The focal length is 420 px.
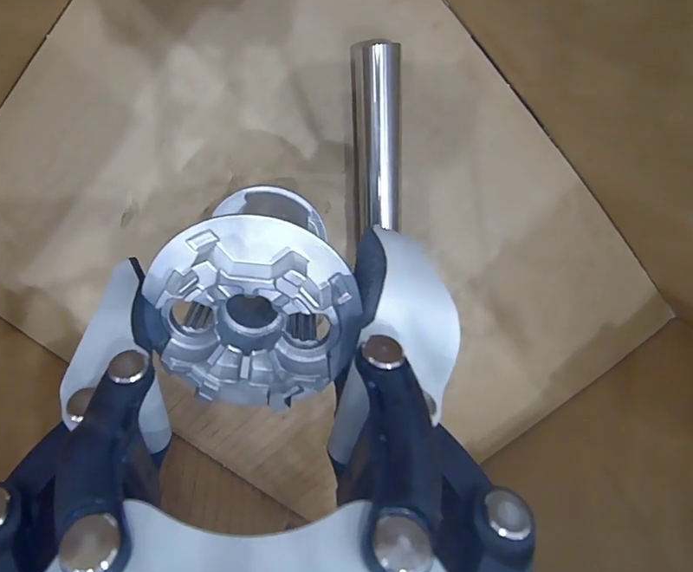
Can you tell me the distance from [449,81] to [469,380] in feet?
0.49

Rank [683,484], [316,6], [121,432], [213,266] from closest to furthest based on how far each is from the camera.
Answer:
1. [121,432]
2. [213,266]
3. [316,6]
4. [683,484]

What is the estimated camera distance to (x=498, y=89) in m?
0.18

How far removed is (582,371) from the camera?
248 millimetres

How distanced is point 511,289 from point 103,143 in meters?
0.20

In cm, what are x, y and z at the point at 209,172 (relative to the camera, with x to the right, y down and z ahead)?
(-5.9, -4.7, 17.0)

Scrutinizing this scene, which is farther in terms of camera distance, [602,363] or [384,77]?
[602,363]

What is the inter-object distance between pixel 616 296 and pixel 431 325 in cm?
17.1

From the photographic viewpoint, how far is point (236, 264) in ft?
0.34

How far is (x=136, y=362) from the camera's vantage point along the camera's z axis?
0.08 m

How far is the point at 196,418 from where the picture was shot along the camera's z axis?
222 millimetres

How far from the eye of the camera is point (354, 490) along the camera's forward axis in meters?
0.08

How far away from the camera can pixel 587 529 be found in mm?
206

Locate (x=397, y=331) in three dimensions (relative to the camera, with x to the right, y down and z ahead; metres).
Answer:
(0.011, 0.011, 0.103)

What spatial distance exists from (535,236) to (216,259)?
162 mm

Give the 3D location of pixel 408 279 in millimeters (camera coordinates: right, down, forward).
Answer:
(15, -1, 109)

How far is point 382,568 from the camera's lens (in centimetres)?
7.0

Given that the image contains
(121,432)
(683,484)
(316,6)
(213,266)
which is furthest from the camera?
(683,484)

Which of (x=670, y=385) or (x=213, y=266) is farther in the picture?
(x=670, y=385)

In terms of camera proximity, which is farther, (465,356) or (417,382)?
(465,356)

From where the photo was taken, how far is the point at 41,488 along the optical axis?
0.07 meters

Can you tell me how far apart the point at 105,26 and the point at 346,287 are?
0.14m
